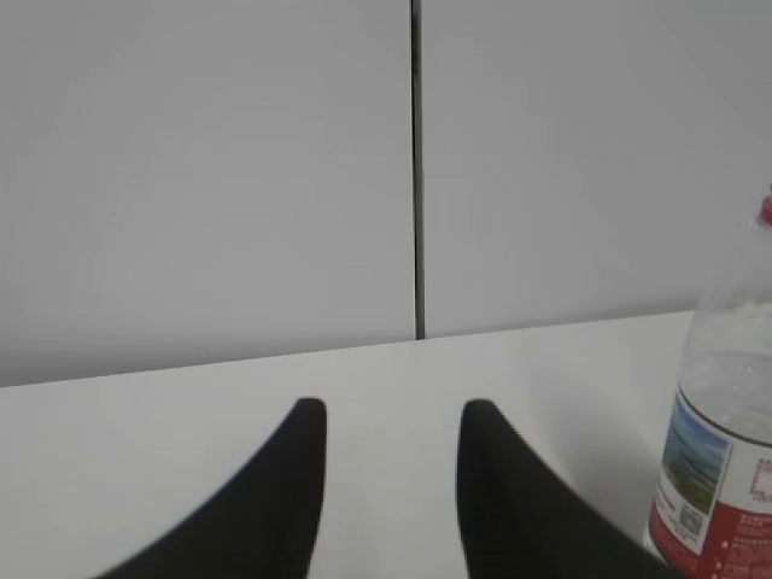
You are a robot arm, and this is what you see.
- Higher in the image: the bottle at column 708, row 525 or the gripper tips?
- the gripper tips
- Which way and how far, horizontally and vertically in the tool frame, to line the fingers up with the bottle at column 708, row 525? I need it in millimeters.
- right: 132 mm, then down: 114 mm
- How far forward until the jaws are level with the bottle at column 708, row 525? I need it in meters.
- 0.097 m
